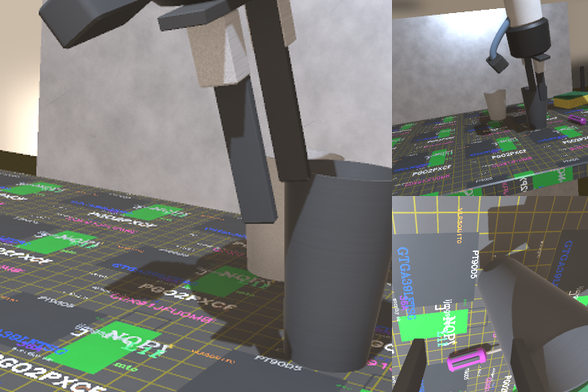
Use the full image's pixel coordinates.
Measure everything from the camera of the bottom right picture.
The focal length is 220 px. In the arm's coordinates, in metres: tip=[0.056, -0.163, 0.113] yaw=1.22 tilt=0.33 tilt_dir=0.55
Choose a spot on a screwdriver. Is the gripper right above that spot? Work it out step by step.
Screwdriver: pixel (468, 358)
Going straight down, the gripper lands at: (439, 270)
Error right in the picture ~ 0.023 m
Error up in the picture ~ -0.109 m
Picture right, in the arm's axes = (cos(yaw), sin(yaw)) = (cos(1.22), sin(1.22)) = (0.344, 0.939)
Picture up, in the arm's axes = (-sin(yaw), cos(yaw)) = (-0.939, 0.344)
Move = error right * picture right + error up * picture up = 0.023 * (0.344, 0.939) + (-0.109) * (-0.939, 0.344) = (0.110, -0.016) m
Goal = tip + move = (0.056, -0.163) + (0.110, -0.016) = (0.166, -0.179) m
Length of the move = sqrt(0.110**2 + (-0.016)**2) = 0.111 m
Lined up (within 0.02 m)? 0.111 >= 0.02, so no
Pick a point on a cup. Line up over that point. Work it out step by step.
Cup: pixel (542, 321)
Going straight down, the gripper lands at: (439, 270)
Error right in the picture ~ 0.043 m
Error up in the picture ~ 0.010 m (as if seen from straight overhead; perspective puts the point's pixel below the landing spot)
Picture right, in the arm's axes = (cos(yaw), sin(yaw)) = (cos(1.22), sin(1.22)) = (0.344, 0.939)
Picture up, in the arm's axes = (-sin(yaw), cos(yaw)) = (-0.939, 0.344)
Move = error right * picture right + error up * picture up = 0.043 * (0.344, 0.939) + 0.010 * (-0.939, 0.344) = (0.005, 0.044) m
Goal = tip + move = (0.056, -0.163) + (0.005, 0.044) = (0.061, -0.119) m
Length of the move = sqrt(0.005**2 + 0.044**2) = 0.044 m
Lined up to begin with (within 0.02 m)? 0.044 >= 0.02, so no
